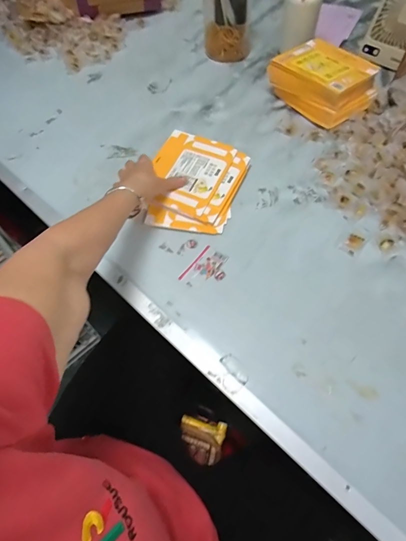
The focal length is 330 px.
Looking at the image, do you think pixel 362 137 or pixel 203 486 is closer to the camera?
pixel 203 486

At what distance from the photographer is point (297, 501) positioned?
0.451 meters

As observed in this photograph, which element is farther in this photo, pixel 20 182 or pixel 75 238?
pixel 20 182

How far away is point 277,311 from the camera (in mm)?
496

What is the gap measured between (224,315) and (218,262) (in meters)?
0.092

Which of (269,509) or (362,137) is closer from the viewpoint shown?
(269,509)

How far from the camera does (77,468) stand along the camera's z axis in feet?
0.765

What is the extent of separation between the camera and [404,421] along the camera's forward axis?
0.413 m

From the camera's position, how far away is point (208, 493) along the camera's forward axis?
1.532 ft

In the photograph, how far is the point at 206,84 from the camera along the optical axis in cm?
74.7

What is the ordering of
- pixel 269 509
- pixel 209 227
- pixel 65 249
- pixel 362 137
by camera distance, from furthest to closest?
pixel 362 137, pixel 209 227, pixel 269 509, pixel 65 249

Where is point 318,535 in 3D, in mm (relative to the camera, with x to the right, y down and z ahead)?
(160, 366, 450)

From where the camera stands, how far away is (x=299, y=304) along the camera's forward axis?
0.497m

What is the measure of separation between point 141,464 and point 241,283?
0.285m

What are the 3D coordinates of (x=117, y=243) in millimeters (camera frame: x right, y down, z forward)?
(-145, -45, 550)

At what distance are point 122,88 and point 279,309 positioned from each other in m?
0.636

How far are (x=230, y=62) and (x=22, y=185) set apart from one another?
0.552 m

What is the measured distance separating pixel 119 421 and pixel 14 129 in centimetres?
65.7

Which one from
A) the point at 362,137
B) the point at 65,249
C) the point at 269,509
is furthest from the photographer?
the point at 362,137

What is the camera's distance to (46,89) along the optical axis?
2.519 ft

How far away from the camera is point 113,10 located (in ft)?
2.811

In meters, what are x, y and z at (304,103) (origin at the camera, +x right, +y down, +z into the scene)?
(0.205, -0.337, 0.658)

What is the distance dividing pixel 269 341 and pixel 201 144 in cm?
39.1
